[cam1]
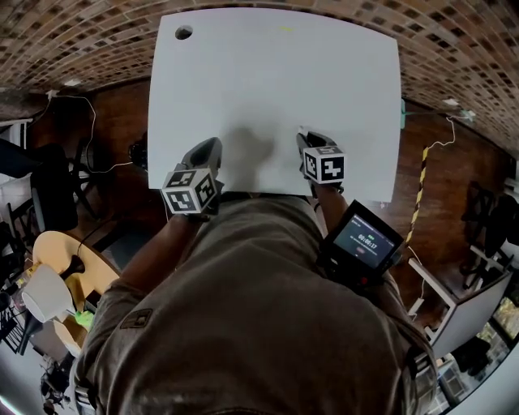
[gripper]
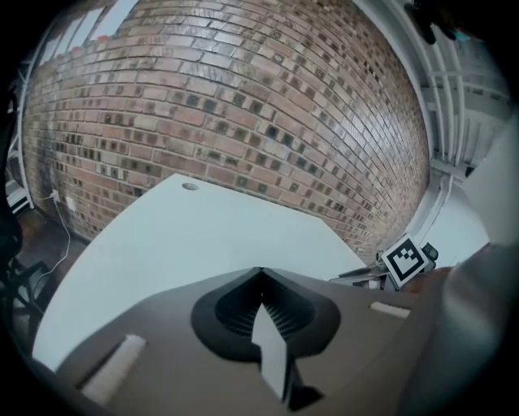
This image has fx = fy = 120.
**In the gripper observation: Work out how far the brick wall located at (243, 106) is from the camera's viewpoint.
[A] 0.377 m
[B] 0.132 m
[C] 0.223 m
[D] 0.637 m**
[A] 0.377 m

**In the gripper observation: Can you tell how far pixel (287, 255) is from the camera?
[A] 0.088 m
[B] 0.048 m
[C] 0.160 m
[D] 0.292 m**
[D] 0.292 m

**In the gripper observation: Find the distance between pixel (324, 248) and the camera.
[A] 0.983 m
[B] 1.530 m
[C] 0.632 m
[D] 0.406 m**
[D] 0.406 m

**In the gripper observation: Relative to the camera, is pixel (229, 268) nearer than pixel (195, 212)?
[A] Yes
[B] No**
[A] Yes

